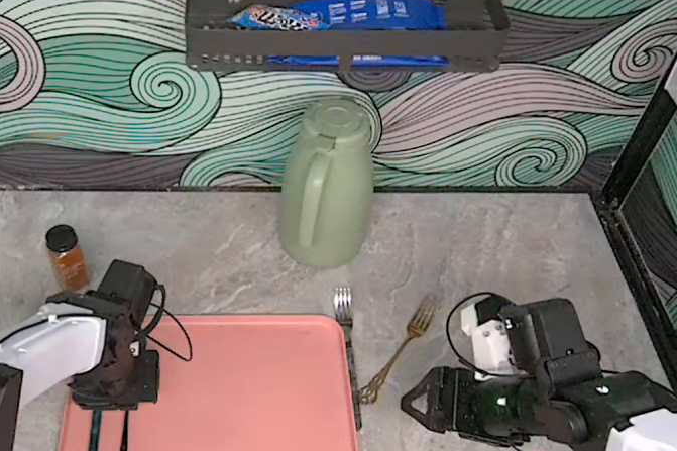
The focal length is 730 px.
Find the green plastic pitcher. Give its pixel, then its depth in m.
(325, 214), 1.028 m
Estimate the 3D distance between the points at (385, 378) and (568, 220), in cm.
45.2
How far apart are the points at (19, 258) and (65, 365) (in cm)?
53.8
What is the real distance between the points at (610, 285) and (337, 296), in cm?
42.5
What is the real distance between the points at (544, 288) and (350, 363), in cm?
34.0
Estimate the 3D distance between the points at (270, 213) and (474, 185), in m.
0.371
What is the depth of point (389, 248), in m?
1.164
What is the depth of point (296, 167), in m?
1.030
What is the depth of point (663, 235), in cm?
115.8
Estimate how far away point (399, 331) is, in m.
1.066
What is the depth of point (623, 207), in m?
1.281
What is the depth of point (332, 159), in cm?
97.6
